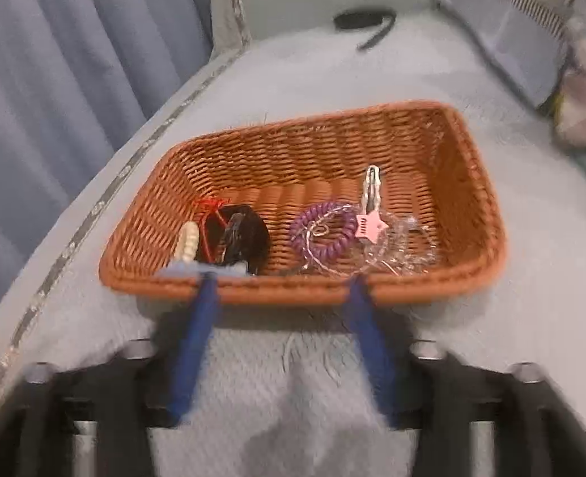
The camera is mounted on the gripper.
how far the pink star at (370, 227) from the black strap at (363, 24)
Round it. Approximately 81 centimeters
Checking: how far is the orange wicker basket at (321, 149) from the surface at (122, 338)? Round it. Approximately 25 centimeters
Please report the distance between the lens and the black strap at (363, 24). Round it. Approximately 80 centimeters
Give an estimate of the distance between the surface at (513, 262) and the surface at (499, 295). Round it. Approximately 3 centimeters
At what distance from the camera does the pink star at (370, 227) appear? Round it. Approximately 24 centimeters
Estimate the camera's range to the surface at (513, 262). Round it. Approximately 23 centimeters
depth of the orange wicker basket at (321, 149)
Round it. Approximately 32 centimeters
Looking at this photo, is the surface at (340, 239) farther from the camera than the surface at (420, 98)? No
